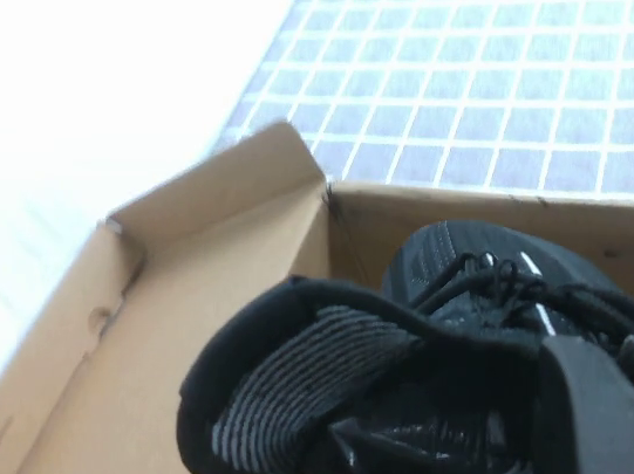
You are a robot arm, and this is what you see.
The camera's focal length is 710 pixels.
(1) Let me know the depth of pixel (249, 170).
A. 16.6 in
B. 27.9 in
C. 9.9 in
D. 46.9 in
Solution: A. 16.6 in
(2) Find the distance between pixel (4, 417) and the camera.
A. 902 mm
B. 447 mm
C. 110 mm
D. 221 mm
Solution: B. 447 mm
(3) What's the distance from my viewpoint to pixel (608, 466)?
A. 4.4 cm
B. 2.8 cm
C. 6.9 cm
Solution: C. 6.9 cm
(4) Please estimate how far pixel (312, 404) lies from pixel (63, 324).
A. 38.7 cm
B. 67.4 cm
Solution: A. 38.7 cm
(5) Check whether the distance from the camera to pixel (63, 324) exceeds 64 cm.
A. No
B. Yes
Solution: A. No
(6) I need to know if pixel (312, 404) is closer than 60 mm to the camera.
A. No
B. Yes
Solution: A. No
